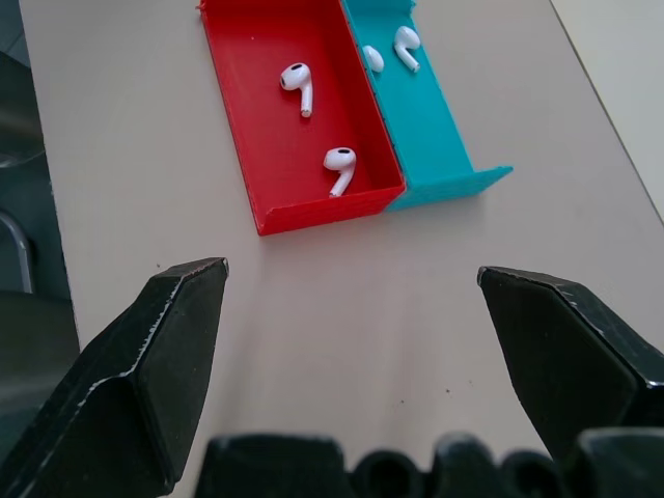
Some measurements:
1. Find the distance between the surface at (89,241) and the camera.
Approximately 7.3 in
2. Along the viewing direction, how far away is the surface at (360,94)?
Approximately 9.1 in
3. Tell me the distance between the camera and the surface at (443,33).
Approximately 11.7 in
